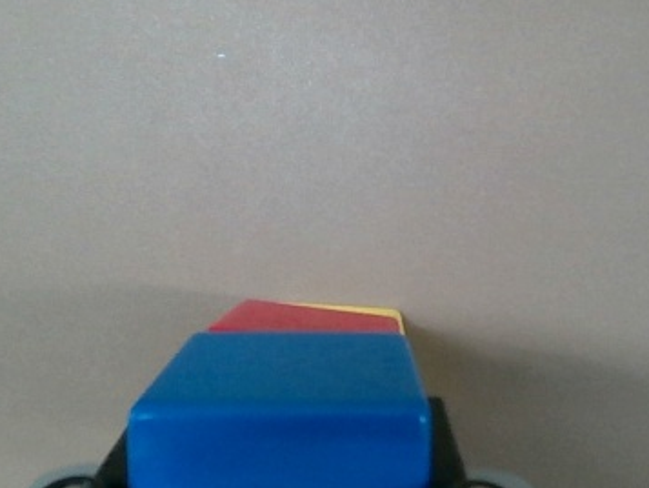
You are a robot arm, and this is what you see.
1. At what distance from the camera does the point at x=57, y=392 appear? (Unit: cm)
27.7
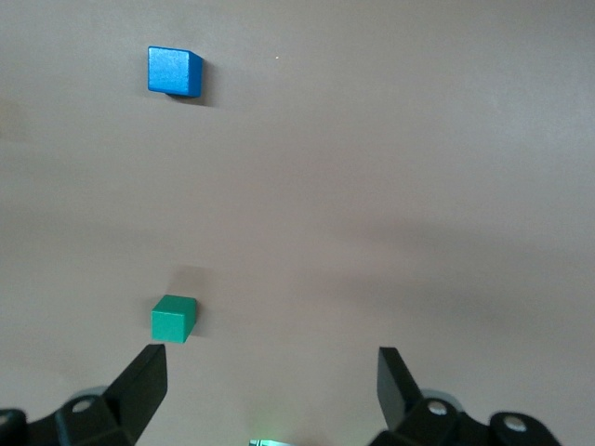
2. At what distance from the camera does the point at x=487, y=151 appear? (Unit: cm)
47.8
